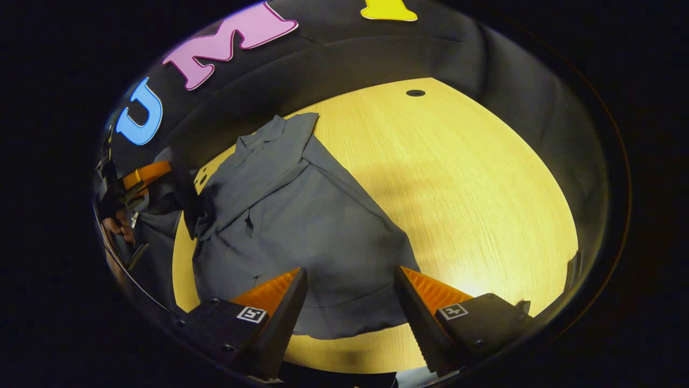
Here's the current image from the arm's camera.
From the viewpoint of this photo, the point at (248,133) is 54.0 centimetres away.
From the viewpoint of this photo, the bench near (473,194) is 19.3 centimetres away.
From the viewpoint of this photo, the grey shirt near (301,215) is 26.6 centimetres away.
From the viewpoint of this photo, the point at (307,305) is 17.7 centimetres away.
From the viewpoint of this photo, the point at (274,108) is 46.4 centimetres away.
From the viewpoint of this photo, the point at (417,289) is 9.8 centimetres away.
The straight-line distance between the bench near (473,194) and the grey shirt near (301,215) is 26.1 centimetres.
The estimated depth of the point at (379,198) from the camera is 24.4 centimetres.
